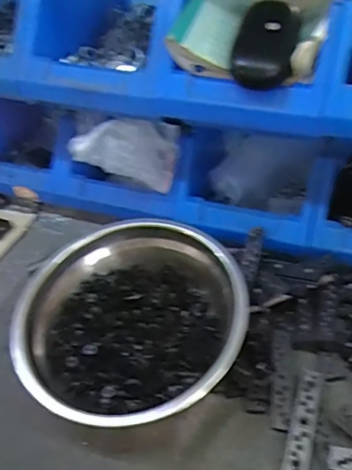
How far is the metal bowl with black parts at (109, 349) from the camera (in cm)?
41.6
